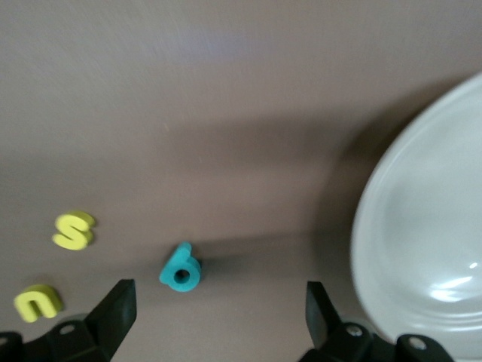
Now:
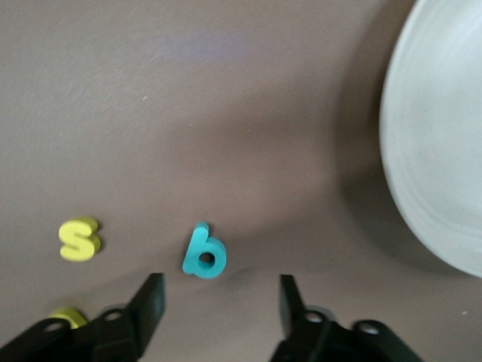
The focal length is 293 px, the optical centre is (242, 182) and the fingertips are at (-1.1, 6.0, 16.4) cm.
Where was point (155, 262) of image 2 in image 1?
[137, 264]
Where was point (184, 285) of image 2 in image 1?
[157, 292]
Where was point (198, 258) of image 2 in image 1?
[175, 272]
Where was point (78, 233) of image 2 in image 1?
[74, 227]
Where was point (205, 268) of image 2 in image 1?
[179, 281]
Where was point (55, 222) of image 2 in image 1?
[55, 210]
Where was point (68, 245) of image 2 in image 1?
[63, 234]
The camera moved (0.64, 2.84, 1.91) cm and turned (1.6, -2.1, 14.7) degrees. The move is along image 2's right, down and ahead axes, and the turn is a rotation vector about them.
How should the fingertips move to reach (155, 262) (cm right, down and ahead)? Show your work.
Match in image 1: (137, 264)
Lens distortion: small
With the camera's turn undone = (137, 264) rotated by (-1.6, 2.1, -14.7) degrees = (173, 295)
Disparity in y = 295 - 262 = 33 px
Pixels from centre = 295 - 182 = 113 px
Depth = (focal length * move down - pixels from centre * move ahead) / disparity = (293 * 2.84 - 113 * 1.91) / 33 = (832.12 - 215.83) / 33 = 616.29 / 33 = 18.7 cm
Right of the camera = (x - centre x) * depth / focal length = (155 - 242) * 18.7 / 293 = -5.6 cm
Down from the camera = (y - centre y) * depth / focal length = (262 - 182) * 18.7 / 293 = 5.1 cm
Offset = (right, down, depth) - fingertips = (-5.6, 5.1, 18.7) - (-1.1, 6.0, 16.4) = (-4.5, -0.9, 2.3) cm
Would the fingertips close on that exact spot? no
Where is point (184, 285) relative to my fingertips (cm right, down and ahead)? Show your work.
Match in image 1: (157, 292)
Lens distortion: small
With the camera's turn undone = (157, 292) rotated by (-1.6, 2.1, -14.7) degrees = (199, 317)
Disparity in y = 317 - 285 = 32 px
Pixels from centre = 317 - 182 = 135 px
Depth = (focal length * move down - pixels from centre * move ahead) / disparity = (293 * 2.84 - 135 * 1.91) / 32 = (832.12 - 257.85) / 32 = 574.27 / 32 = 17.9 cm
Right of the camera = (x - centre x) * depth / focal length = (184 - 242) * 17.9 / 293 = -3.5 cm
Down from the camera = (y - centre y) * depth / focal length = (285 - 182) * 17.9 / 293 = 6.3 cm
Offset = (right, down, depth) - fingertips = (-3.5, 6.3, 17.9) - (-1.1, 6.0, 16.4) = (-2.4, 0.3, 1.5) cm
Would the fingertips close on that exact spot? maybe
